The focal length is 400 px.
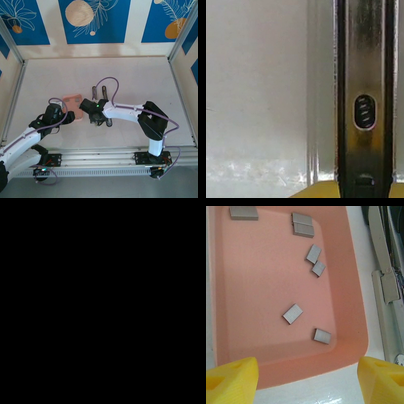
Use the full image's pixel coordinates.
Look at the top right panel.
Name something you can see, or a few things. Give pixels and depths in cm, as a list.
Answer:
- stapler (366, 21): 9.9 cm

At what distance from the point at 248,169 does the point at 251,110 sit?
0.021 meters

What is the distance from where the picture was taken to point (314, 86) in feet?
0.422

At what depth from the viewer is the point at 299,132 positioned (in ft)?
0.440

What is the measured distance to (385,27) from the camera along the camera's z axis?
9.8cm

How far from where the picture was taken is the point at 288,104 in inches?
5.21

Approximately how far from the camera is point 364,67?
0.100 metres

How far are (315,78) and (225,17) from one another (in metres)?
0.034

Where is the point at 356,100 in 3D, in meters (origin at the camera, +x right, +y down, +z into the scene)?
(0.013, 0.000, 0.102)

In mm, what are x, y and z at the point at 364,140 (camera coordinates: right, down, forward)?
(15, 10, 102)

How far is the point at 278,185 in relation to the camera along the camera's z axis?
0.460 ft

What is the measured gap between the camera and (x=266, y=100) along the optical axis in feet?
0.437

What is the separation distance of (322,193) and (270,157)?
0.173 ft

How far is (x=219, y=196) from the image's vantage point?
14.5 centimetres
